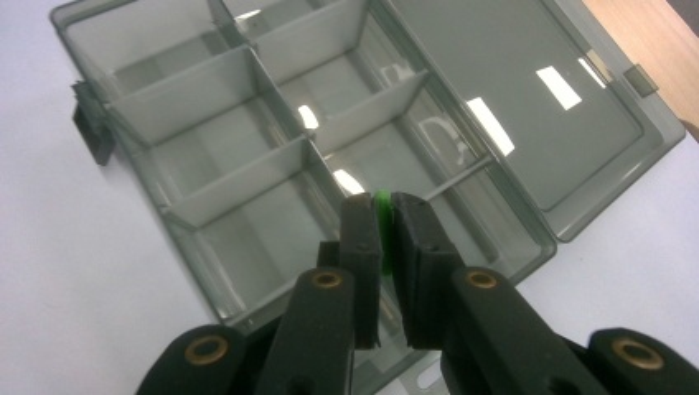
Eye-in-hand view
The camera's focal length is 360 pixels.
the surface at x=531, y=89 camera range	20.9 centimetres
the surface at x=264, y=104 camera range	18.8 centimetres
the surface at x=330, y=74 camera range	19.8 centimetres
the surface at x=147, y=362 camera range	15.5 centimetres
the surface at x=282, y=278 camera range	17.0 centimetres
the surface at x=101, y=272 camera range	16.2 centimetres
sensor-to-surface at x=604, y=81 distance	21.6 centimetres
